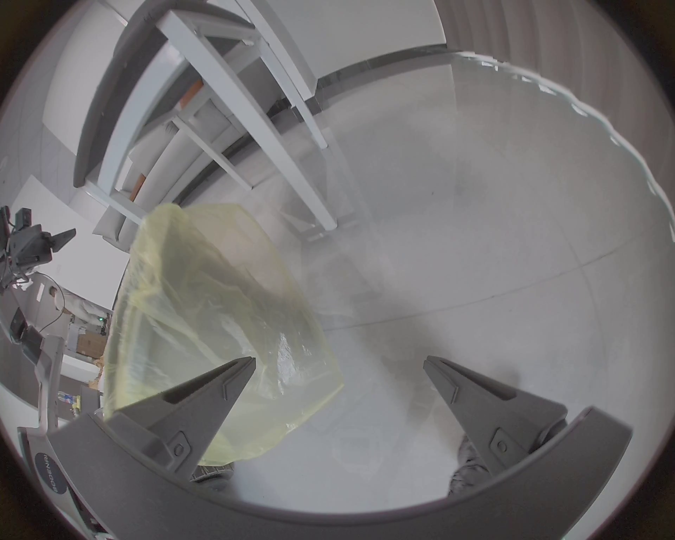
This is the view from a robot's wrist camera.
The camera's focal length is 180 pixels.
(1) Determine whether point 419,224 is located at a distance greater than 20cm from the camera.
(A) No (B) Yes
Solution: B
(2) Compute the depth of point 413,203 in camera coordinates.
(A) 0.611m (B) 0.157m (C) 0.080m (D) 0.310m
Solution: D
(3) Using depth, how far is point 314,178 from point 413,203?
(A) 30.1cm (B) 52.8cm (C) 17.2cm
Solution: A
